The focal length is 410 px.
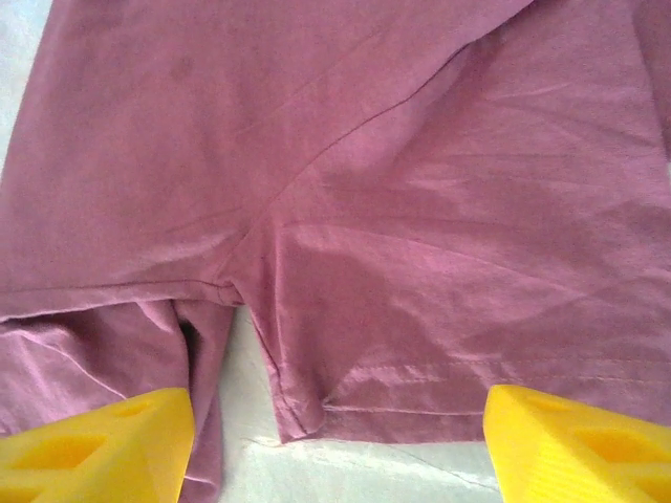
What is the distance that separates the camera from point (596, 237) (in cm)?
14.4

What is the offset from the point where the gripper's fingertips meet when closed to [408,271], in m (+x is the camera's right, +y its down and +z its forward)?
(0.030, -0.027, 0.077)

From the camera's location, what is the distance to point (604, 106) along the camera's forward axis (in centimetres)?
14.1

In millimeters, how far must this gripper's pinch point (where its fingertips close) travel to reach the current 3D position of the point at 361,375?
89

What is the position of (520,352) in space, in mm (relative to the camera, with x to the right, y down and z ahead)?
(72, 38, 154)

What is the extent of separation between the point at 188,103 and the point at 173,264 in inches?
3.03

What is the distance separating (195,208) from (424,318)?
0.114 meters

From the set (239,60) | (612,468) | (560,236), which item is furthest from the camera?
(239,60)

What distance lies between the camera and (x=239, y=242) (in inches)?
7.50

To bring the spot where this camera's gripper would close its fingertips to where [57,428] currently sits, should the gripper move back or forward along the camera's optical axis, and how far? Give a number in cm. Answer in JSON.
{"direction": "back", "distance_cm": 2.1}

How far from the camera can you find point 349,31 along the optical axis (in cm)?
17.5

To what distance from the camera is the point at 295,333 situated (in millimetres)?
180

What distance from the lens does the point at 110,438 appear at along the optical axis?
6.8 centimetres

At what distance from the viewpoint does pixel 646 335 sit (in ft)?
0.456

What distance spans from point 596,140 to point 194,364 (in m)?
0.190

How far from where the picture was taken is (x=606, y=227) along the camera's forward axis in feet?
0.467

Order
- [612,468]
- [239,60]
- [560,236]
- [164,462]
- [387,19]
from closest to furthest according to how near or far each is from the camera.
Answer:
[612,468]
[164,462]
[560,236]
[387,19]
[239,60]

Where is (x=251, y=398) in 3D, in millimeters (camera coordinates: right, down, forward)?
(-39, 72, 202)

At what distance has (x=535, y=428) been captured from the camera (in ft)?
0.232

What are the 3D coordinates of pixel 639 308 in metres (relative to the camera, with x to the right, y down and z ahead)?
(0.105, 0.019, 0.139)

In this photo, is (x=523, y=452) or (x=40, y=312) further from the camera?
(x=40, y=312)

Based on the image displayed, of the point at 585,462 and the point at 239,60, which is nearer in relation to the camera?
the point at 585,462

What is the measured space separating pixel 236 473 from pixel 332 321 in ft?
0.323

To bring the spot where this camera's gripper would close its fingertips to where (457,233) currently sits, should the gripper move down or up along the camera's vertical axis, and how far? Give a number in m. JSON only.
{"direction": "up", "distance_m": 0.043}

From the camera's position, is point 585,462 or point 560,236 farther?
point 560,236

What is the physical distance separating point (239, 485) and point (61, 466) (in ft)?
0.517

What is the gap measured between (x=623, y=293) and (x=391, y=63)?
0.123 meters
